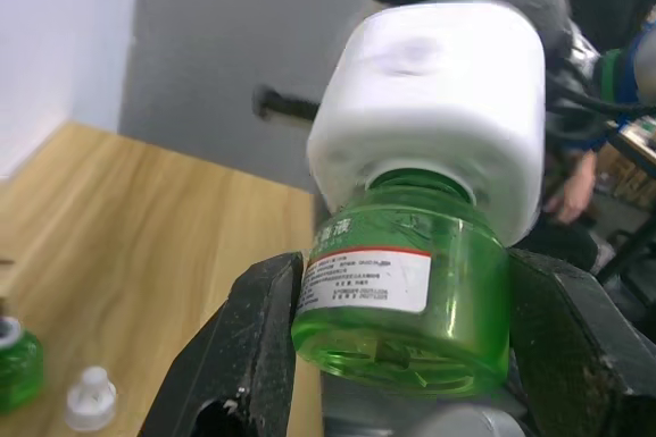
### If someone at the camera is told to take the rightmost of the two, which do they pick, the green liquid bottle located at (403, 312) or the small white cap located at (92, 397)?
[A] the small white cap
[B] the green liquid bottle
[B] the green liquid bottle

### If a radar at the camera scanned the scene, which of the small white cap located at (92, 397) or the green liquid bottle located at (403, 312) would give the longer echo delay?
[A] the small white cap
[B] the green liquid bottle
[A] the small white cap

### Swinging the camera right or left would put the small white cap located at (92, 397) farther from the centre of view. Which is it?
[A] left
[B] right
[B] right

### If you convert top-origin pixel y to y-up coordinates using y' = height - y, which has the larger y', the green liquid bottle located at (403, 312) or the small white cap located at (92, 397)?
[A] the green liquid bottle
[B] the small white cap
[A] the green liquid bottle

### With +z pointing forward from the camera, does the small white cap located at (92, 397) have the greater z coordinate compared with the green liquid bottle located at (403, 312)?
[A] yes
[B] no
[A] yes

